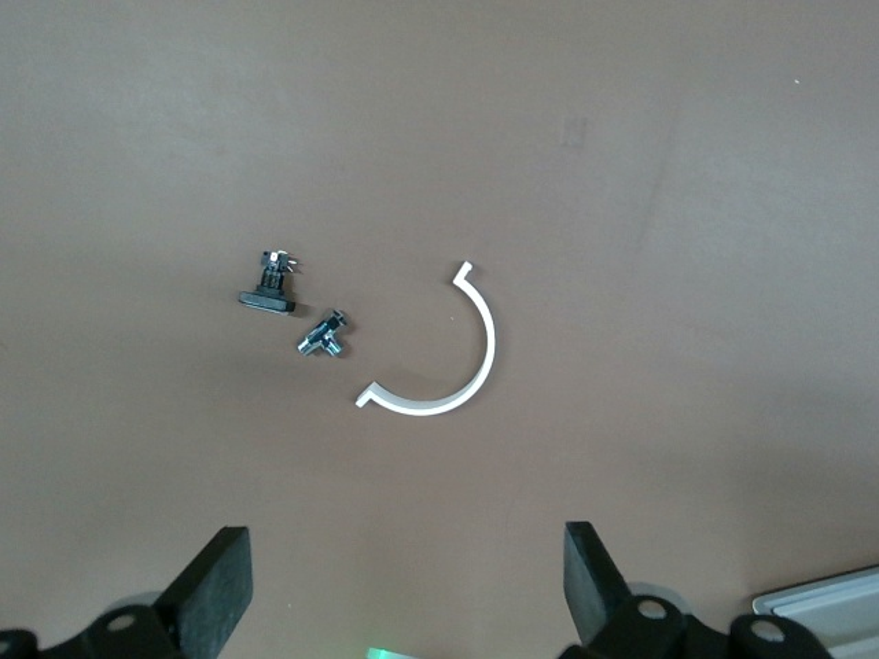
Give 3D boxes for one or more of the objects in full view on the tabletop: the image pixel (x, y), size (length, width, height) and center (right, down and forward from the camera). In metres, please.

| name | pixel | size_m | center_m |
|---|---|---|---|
| white curved plastic piece | [375, 391] | [0.194, 0.096, 0.016] | [0.004, 0.033, 0.571] |

